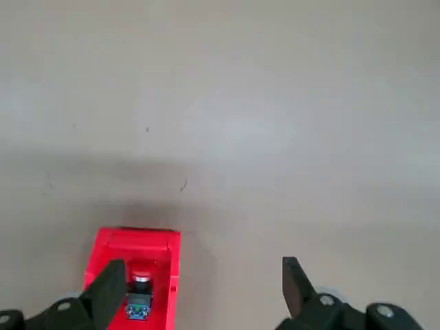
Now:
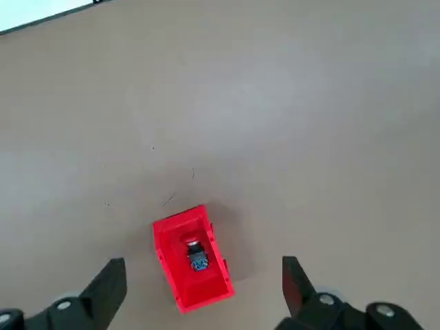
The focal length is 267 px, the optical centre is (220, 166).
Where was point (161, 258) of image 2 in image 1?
hidden
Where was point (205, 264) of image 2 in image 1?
[144, 313]
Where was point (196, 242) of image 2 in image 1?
[146, 279]
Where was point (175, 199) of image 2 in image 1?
[145, 210]
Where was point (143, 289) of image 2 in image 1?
hidden
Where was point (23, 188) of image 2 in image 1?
out of view
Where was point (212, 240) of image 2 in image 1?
[174, 290]
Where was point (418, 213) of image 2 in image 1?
out of view
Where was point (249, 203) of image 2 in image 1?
[237, 253]
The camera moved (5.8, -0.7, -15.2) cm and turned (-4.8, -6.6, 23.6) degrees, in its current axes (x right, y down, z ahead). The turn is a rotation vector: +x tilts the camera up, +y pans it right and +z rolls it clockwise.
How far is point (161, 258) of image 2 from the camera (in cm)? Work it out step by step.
In image 1: hidden, so can't triangulate
Depth by eye ≈ 50.6 cm
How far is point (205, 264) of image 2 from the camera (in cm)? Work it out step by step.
In image 1: (144, 313)
Lens distortion: small
Without the rotation = (144, 313) rotated by (4.8, 6.6, -23.6) degrees = (235, 295)
Shift in y = 295 - 264 = 31 px
Pixels from centre = 295 - 166 = 129 px
Depth = (focal length · move down - pixels from centre · move ahead) / shift = (267 · (-0.7) - 129 · (-15.2)) / 31 = (-186.9 - (-1960.8)) / 31 = 1773.9 / 31 = 57.2 cm
